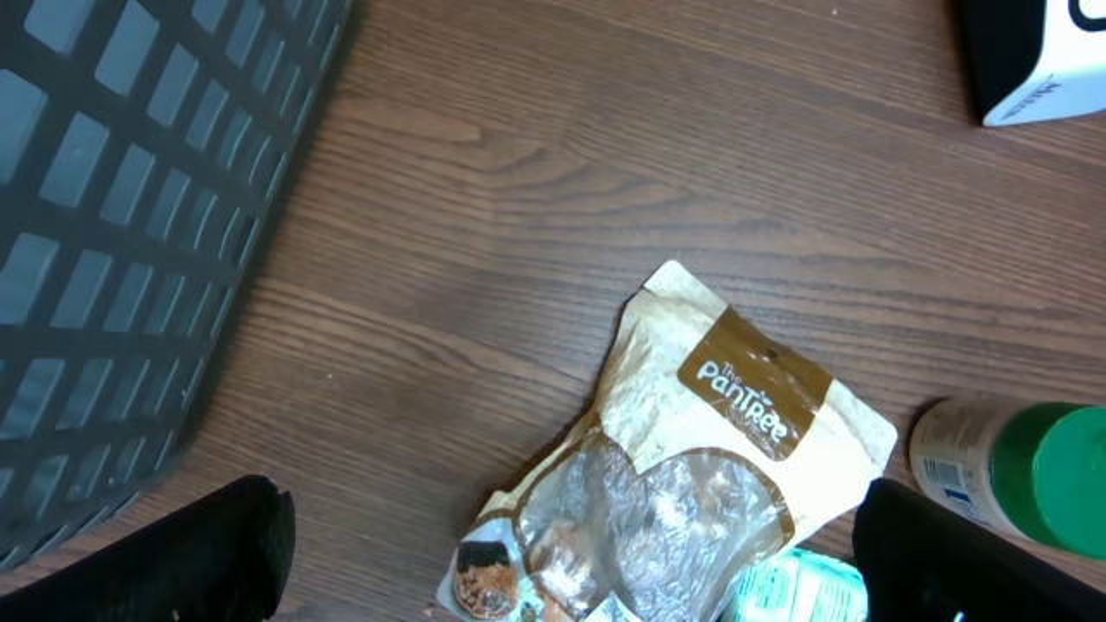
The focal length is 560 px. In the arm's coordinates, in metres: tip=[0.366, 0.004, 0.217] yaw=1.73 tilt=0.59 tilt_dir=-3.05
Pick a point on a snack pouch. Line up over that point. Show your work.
Snack pouch: at (723, 450)
Spot straight below the gripper: (533, 424)
Error right in the image: about 0.096 m
Error up in the image: about -0.009 m
Image right, in the arm's axes = (cos(yaw), sin(yaw)) = (cos(1.73), sin(1.73)) = (-0.159, 0.987)
Image up, in the arm's axes = (-sin(yaw), cos(yaw)) = (-0.987, -0.159)
Move = error right * image right + error up * image up = 0.096 * (-0.159, 0.987) + (-0.009) * (-0.987, -0.159) = (-0.006, 0.096) m
Goal = tip + move = (0.366, 0.004) + (-0.006, 0.096) = (0.360, 0.100) m
Length of the move = sqrt((-0.006)^2 + 0.096^2) = 0.096 m
Already lined up (within 0.02 m)? 0.096 >= 0.02, so no
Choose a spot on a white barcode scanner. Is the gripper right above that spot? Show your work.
White barcode scanner: at (1034, 37)
Spot straight below the gripper: (533, 424)
Error right in the image: about 0.262 m
Error up in the image: about 0.208 m
Image right, in the arm's axes = (cos(yaw), sin(yaw)) = (cos(1.73), sin(1.73)) = (-0.159, 0.987)
Image up, in the arm's axes = (-sin(yaw), cos(yaw)) = (-0.987, -0.159)
Move = error right * image right + error up * image up = 0.262 * (-0.159, 0.987) + 0.208 * (-0.987, -0.159) = (-0.247, 0.226) m
Goal = tip + move = (0.366, 0.004) + (-0.247, 0.226) = (0.119, 0.230) m
Length of the move = sqrt((-0.247)^2 + 0.226^2) = 0.335 m
Lined up (within 0.02 m)? 0.335 >= 0.02, so no
